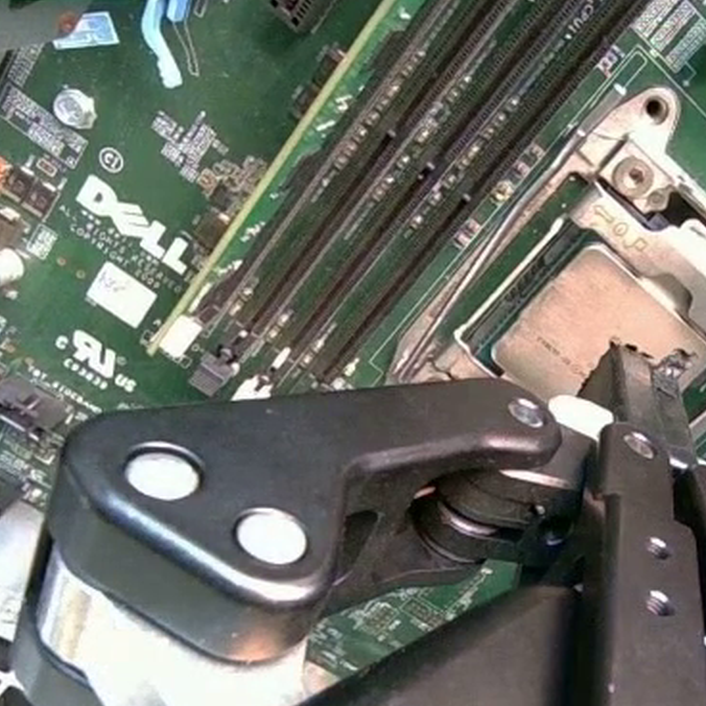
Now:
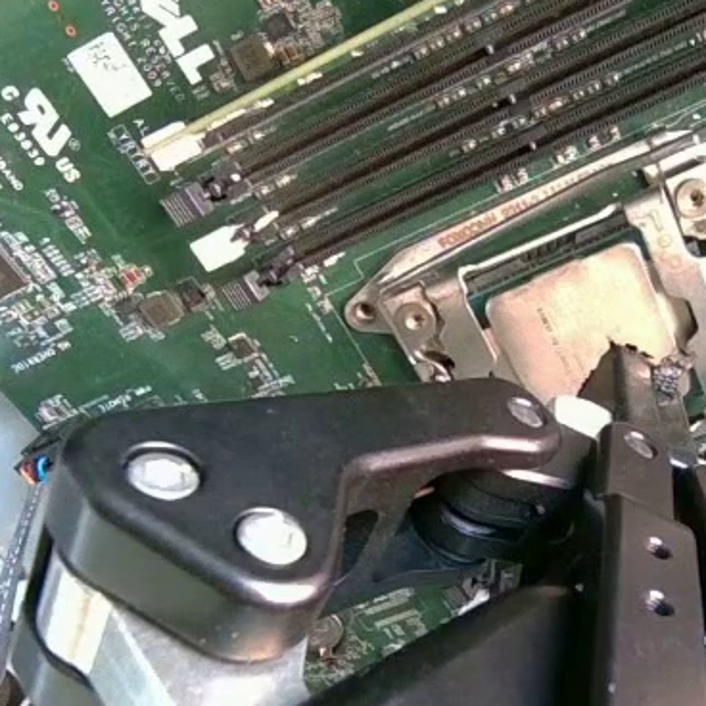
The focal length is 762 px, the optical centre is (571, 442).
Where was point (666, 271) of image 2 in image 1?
[636, 256]
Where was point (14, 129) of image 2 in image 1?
[76, 368]
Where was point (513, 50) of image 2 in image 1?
[412, 124]
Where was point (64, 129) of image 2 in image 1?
[109, 352]
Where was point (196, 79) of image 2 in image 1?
[183, 269]
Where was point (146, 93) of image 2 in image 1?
[152, 296]
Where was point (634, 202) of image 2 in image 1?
[577, 206]
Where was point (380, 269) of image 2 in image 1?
[393, 359]
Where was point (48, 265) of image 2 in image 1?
hidden
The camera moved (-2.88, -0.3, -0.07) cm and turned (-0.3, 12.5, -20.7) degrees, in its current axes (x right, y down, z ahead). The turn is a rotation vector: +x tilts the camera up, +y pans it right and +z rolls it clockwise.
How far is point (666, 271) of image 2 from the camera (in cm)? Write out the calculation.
In image 1: (636, 256)
Lens distortion: small
Without the rotation = (636, 256) rotated by (0.3, -12.5, 20.7) degrees = (535, 258)
Shift in x = 535 - 666 = -131 px
Pixels from centre = 535 - 571 = -36 px
Depth = (focal length * move right - pixels from centre * move ahead) / shift = (762 * (-2.88) - (-36) * (-0.07)) / (-131) = (-2194.56 - 2.52) / (-131) = -2197.08 / (-131) = 16.8 cm
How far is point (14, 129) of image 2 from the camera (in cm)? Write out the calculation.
In image 1: (76, 368)
Lens distortion: too large to triangulate
Estimated depth: about 16.0 cm
